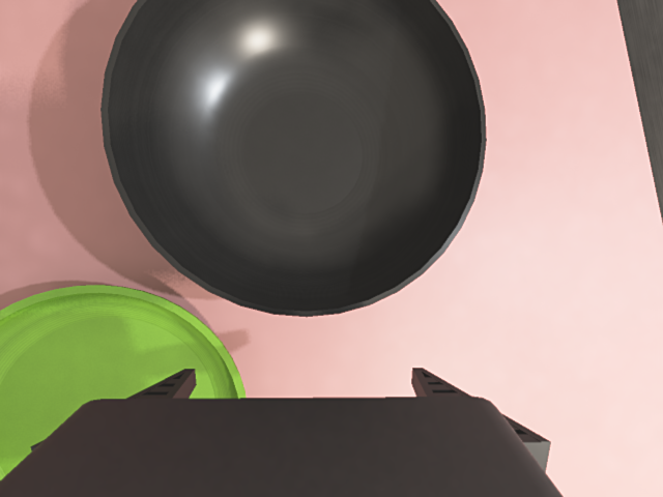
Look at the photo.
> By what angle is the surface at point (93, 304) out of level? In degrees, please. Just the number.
28
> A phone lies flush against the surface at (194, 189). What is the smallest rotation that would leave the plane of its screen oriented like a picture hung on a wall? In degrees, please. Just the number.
49
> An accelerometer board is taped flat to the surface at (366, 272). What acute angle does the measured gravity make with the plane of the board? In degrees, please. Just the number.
33
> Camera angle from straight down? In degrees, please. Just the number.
9
